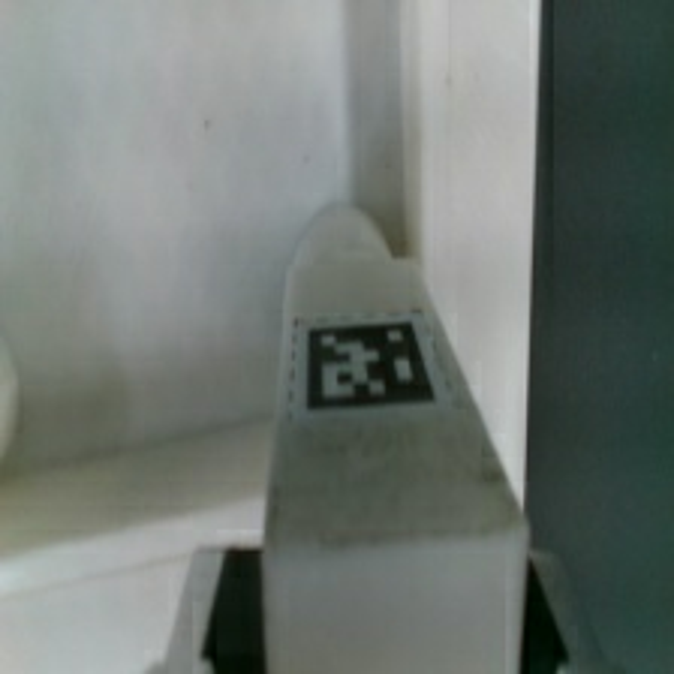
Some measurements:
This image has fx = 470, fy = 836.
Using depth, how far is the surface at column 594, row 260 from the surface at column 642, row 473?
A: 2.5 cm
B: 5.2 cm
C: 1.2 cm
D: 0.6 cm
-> B
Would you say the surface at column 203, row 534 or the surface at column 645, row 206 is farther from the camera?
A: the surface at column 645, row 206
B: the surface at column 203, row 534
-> A
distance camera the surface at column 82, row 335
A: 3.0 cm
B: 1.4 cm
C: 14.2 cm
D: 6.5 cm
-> C
